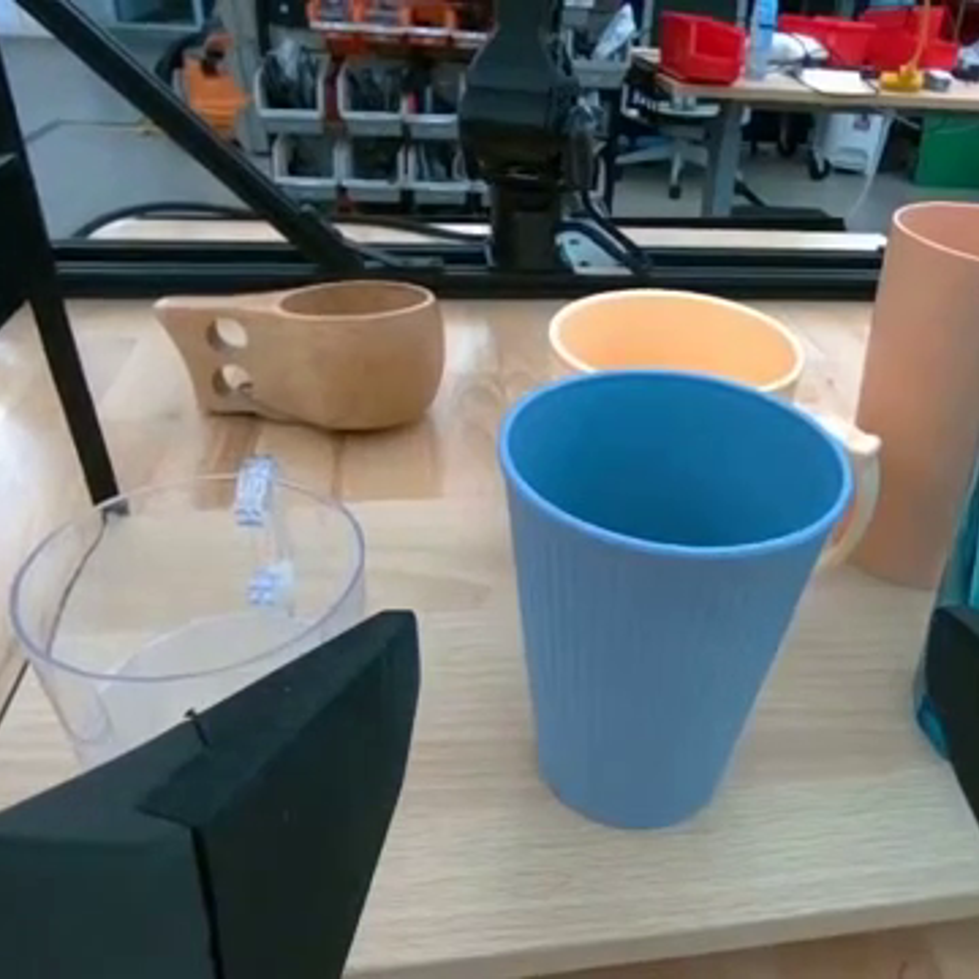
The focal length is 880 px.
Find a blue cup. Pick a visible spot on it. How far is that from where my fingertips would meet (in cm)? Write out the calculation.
Where the fingertips would meet: pixel (673, 643), depth: about 10.9 cm
Blue cup: pixel (664, 586), depth: about 17.9 cm
Forward = object depth - fingertip depth = 17.9 - 10.9 = 7.0 cm
Right of the fingertips: about 0.5 cm
Down from the fingertips: about 0.0 cm
Distance = sqrt(forward^2 + right^2 + down^2) = sqrt(7.0^2 + 0.5^2 + 0.0^2) = 7.0 cm
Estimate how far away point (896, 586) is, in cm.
34.2
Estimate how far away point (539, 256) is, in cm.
67.4
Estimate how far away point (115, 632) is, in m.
0.214
